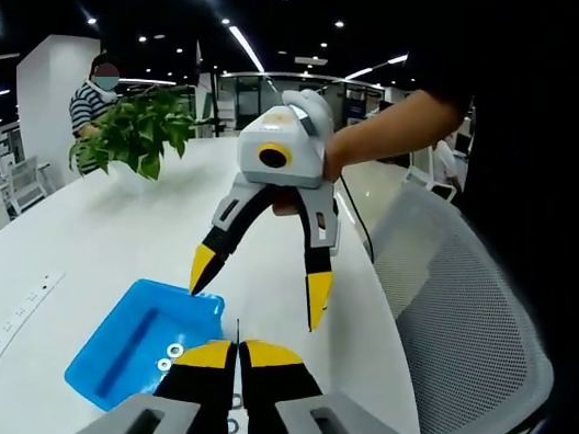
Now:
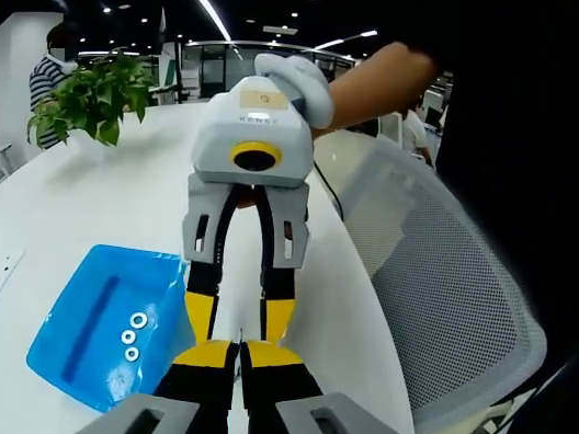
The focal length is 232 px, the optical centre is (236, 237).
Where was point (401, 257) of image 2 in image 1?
[426, 297]
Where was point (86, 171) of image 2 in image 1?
[126, 202]
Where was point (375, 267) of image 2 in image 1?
[401, 308]
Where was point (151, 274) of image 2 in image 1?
[191, 310]
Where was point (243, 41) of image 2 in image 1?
[277, 72]
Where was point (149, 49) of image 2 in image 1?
[185, 79]
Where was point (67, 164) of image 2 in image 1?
[107, 193]
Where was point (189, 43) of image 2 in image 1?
[224, 74]
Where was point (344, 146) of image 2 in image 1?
[376, 179]
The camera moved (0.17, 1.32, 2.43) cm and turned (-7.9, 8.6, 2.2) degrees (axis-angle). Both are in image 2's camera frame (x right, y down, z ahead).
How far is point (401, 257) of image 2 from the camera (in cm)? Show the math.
Same point in image 1: (426, 297)
Lens distortion: too large to triangulate
Depth ≈ 29.8 cm
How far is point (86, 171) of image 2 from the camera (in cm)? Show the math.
Same point in image 1: (126, 202)
Lens distortion: too large to triangulate
Depth ≈ 55.6 cm
